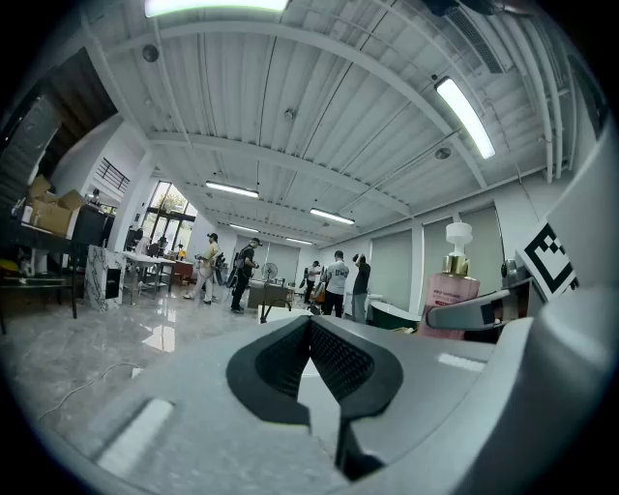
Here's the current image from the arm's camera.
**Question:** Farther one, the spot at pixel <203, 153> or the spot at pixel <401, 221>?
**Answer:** The spot at pixel <401, 221> is farther.

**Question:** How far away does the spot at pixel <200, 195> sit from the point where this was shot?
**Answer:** Looks like 3.80 m.

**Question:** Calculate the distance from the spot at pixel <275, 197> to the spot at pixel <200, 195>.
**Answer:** Close to 2.49 m.

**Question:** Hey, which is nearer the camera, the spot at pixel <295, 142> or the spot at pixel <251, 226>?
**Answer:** Looks like the spot at pixel <295, 142>.

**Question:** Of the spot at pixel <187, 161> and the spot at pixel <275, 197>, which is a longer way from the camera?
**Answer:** The spot at pixel <275, 197> is farther.

